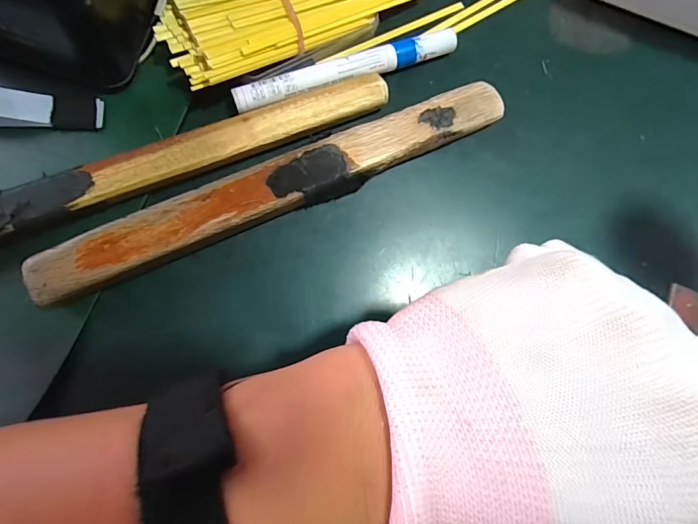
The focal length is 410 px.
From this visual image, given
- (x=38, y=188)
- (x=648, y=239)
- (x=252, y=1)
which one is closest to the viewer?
(x=38, y=188)

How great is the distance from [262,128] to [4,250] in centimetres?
15.4

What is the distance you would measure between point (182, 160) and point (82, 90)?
78mm

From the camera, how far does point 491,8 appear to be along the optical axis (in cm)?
28.0

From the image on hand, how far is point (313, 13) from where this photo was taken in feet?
0.782

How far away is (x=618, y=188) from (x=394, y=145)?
0.151m

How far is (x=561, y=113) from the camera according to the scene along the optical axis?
0.274m

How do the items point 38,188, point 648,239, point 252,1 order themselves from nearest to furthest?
point 38,188
point 252,1
point 648,239

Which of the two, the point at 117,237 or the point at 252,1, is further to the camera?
the point at 252,1

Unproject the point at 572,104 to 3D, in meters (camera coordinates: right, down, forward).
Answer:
(0.146, -0.103, 0.276)

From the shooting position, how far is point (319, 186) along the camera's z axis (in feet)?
0.734

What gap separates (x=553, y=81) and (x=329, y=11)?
0.154m

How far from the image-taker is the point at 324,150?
226 mm

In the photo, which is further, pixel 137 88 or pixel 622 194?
pixel 622 194

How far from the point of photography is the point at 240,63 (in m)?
0.224

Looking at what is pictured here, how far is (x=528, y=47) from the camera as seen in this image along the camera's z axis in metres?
0.280

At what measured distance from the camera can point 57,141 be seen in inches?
9.01

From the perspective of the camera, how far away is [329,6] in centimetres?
24.3

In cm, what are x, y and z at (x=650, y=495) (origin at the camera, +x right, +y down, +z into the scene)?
(7.3, 5.7, 10.3)

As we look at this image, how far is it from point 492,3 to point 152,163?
0.245 meters

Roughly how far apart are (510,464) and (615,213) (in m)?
0.214

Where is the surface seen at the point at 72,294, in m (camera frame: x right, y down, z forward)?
(-0.144, 0.017, 0.203)

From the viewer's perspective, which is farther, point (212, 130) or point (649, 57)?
point (649, 57)
